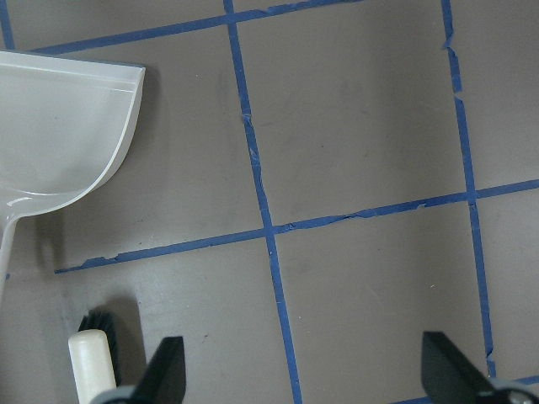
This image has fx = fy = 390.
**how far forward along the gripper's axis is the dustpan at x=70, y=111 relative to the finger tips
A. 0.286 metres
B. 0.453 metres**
A.

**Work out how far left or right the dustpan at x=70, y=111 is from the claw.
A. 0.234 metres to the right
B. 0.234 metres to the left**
B.

